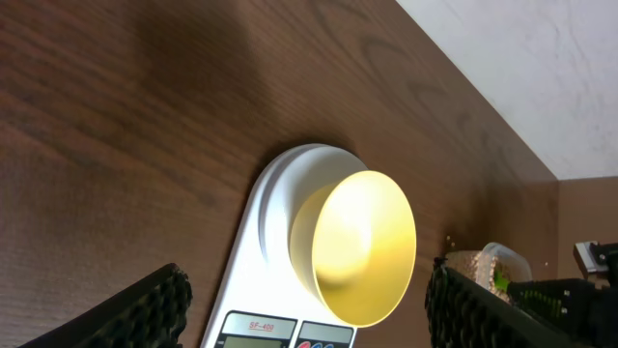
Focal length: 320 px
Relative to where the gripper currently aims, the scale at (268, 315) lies 3.4 centimetres to the left and 14.2 centimetres down.
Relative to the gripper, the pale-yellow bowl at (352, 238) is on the right.
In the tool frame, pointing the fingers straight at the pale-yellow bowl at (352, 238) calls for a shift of 4.0 centimetres to the right and 11.2 centimetres down.
